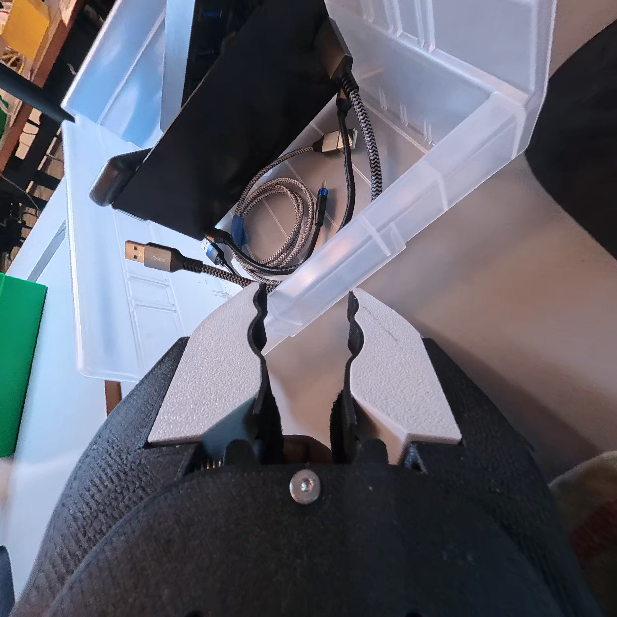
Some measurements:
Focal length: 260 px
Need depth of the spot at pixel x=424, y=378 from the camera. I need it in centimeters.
about 7.6 cm
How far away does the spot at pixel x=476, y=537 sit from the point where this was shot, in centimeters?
about 4.3 cm
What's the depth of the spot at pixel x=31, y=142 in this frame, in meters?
about 1.375 m
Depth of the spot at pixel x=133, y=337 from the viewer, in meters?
about 0.159 m
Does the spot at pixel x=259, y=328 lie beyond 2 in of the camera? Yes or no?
yes
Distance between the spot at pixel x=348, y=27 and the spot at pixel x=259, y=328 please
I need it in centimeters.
about 18.4 cm
